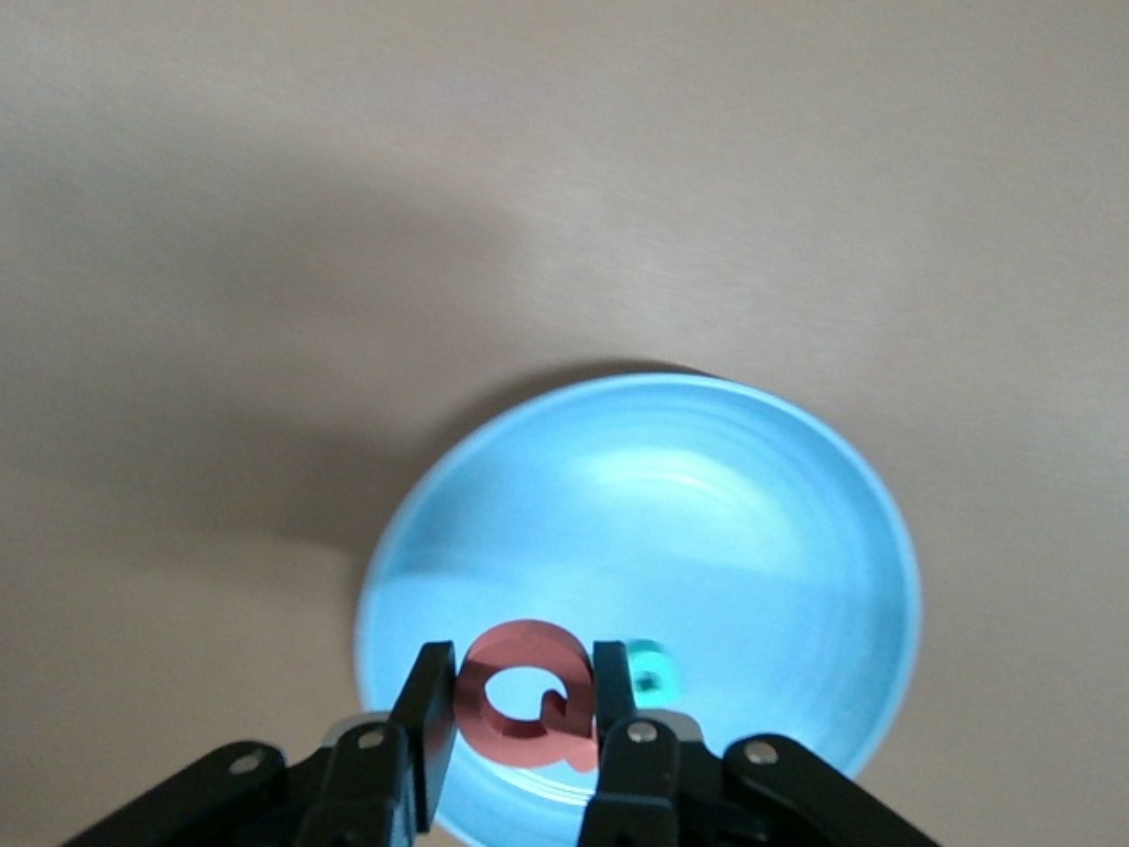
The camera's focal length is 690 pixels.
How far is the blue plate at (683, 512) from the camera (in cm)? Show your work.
Actual size ≈ 18.4 cm
Edge pixels: (392, 523), (918, 594)
Apparent size = sqrt((918 - 392)^2 + (594 - 523)^2) = 531 px
Distance from the camera = focal length * actual size / apparent size = 690 * 18.4 / 531 = 23.9 cm
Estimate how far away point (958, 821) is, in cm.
30.0
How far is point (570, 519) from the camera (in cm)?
24.5
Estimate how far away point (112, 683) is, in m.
0.24
